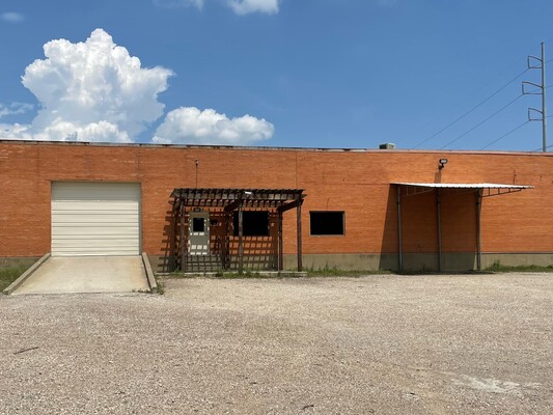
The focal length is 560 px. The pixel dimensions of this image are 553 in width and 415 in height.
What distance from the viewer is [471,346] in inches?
316

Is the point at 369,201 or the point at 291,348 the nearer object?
the point at 291,348

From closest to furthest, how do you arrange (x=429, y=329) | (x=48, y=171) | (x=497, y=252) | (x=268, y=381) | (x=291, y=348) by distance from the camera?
(x=268, y=381)
(x=291, y=348)
(x=429, y=329)
(x=48, y=171)
(x=497, y=252)

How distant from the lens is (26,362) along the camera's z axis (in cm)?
646

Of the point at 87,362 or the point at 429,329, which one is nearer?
the point at 87,362

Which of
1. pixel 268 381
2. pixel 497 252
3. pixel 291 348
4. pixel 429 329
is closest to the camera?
pixel 268 381

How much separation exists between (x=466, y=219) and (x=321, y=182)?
7.10m

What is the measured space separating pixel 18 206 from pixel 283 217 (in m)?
10.5

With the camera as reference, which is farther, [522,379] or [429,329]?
[429,329]

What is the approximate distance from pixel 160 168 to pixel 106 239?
3.54 metres

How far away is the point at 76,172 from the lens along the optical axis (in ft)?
71.0

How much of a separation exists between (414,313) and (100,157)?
15.0 meters

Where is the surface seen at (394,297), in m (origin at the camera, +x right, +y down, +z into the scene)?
(3.02, 2.30, 14.33)

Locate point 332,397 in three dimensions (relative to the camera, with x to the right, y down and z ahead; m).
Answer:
(0.55, 1.88, 5.44)

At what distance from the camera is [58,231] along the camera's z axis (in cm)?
2146

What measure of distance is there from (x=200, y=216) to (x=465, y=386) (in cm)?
1767

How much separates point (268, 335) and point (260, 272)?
12.6 m

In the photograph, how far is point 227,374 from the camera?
20.3ft

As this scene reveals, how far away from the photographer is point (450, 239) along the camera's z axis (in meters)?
25.4

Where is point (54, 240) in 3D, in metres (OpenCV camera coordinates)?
(-8.66, 1.27, 21.34)

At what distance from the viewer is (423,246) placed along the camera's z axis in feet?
82.2

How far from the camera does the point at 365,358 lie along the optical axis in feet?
23.4

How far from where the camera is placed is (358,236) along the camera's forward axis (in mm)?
24143
